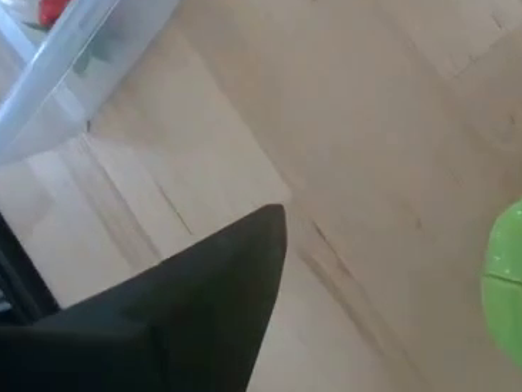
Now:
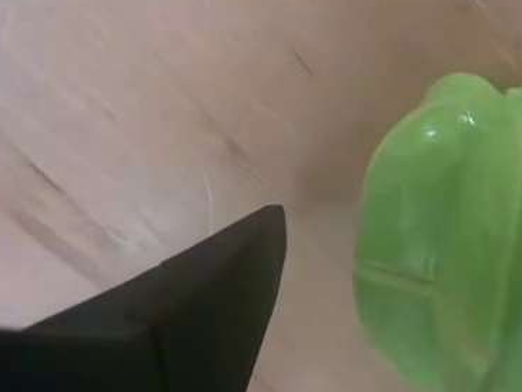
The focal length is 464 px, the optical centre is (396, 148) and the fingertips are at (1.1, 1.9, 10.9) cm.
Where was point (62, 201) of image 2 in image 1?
[329, 250]
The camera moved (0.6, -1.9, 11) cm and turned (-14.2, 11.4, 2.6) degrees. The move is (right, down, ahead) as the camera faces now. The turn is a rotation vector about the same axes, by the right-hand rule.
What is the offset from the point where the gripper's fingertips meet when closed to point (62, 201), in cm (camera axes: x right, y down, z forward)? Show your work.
In image 1: (329, 250)
Lens distortion: small
Without the rotation = (329, 250) rotated by (14.2, -11.4, -2.6) degrees = (235, 140)
Shift in x = 235 - 62 = 173 px
Pixels from centre = 235 - 396 = -161 px
Depth = (focal length * move right - pixels from centre * move ahead) / shift = (464 * 0.6 - (-161) * 11) / 173 = (278.4 - (-1771)) / 173 = 2049.4 / 173 = 11.8 cm
Right of the camera = (x - centre x) * depth / focal length = (62 - 396) * 11.8 / 464 = -8.5 cm
Down from the camera = (y - centre y) * depth / focal length = (201 - 148) * 11.8 / 464 = 1.3 cm
From the fingertips = (right, down, depth) - fingertips = (-8.5, 1.3, 11.8) - (1.1, 1.9, 10.9) = (-9.6, -0.6, 0.9) cm
Between the fingers? no
